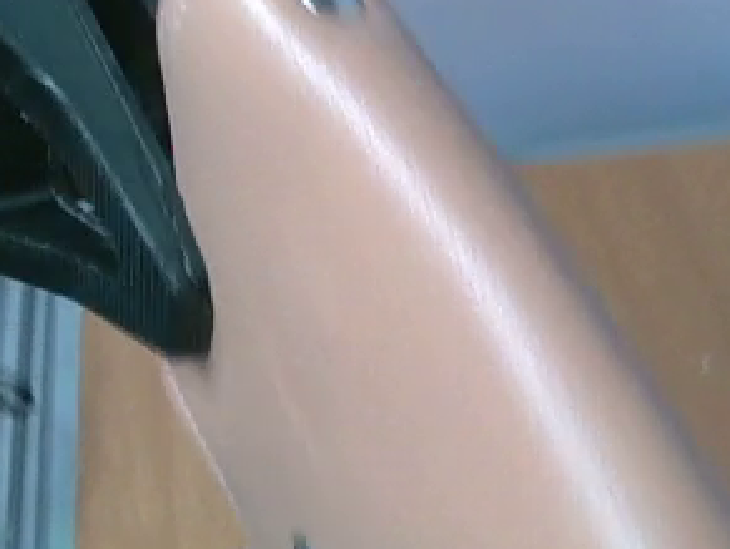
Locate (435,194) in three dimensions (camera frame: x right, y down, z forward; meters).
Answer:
(0.006, -0.007, 0.087)

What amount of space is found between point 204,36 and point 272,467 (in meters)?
0.051

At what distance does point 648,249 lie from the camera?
0.705 meters

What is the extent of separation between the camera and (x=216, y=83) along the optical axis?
0.349 ft

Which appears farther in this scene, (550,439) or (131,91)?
(131,91)

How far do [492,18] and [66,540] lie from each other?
46.8cm

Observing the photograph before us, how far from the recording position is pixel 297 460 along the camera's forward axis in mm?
112

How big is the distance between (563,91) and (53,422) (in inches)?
18.32

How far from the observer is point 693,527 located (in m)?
0.073

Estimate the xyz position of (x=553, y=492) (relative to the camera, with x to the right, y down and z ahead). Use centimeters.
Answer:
(1.4, 1.7, 7.6)

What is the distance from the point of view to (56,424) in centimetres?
60.2

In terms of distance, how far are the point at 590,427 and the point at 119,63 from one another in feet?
0.293

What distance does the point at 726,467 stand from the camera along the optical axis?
0.586 m

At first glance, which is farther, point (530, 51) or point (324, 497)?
point (530, 51)

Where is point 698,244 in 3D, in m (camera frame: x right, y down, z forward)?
(0.232, -0.021, 0.707)

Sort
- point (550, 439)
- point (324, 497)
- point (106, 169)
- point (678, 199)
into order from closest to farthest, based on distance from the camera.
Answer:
point (550, 439), point (324, 497), point (106, 169), point (678, 199)

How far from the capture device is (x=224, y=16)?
4.03 inches

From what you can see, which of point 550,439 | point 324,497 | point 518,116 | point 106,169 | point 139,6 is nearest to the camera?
point 550,439

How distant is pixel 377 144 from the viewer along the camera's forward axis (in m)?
0.090

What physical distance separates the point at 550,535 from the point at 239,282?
0.052 m

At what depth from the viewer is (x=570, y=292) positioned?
0.272ft

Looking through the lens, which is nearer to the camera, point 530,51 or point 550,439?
point 550,439

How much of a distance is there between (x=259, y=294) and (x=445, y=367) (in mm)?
33
